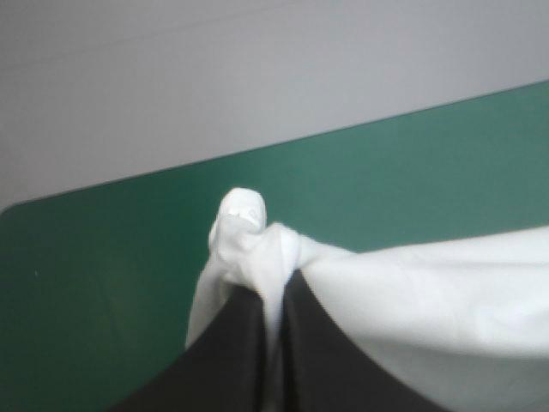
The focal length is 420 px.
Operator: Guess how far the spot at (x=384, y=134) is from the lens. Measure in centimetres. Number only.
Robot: 62.6
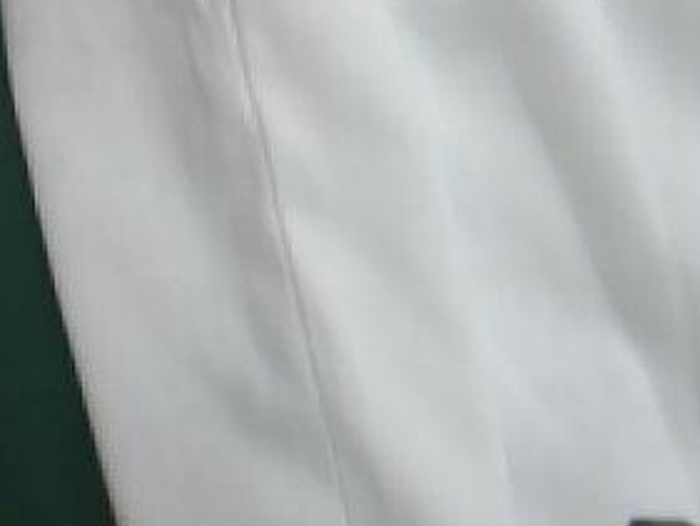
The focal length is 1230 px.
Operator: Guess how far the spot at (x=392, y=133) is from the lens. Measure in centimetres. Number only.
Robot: 20.6
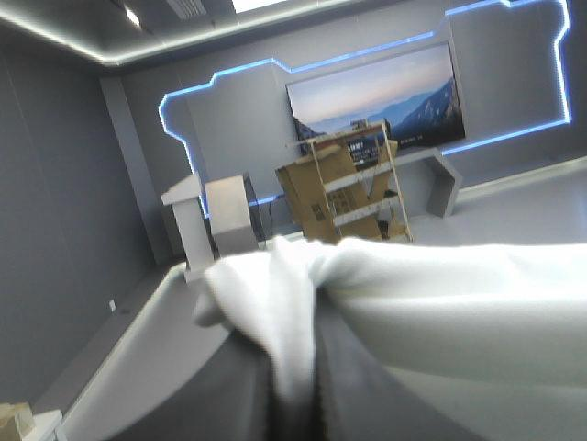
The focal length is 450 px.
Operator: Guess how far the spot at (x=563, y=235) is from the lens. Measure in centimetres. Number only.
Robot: 356.9
